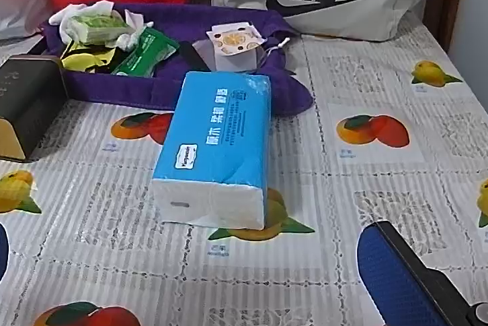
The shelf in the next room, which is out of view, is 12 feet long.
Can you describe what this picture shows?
A blue and white pack lies on a table covered with a fruit-patterned cloth, with a purple fabric holder of small items behind it and parts of a gripper at the edges.

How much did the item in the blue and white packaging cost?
Can't tell from the photo.

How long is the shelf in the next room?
The shelf in the next room is 12 feet long.

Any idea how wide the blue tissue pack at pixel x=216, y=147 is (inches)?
3.5 inches

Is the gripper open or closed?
It is open.

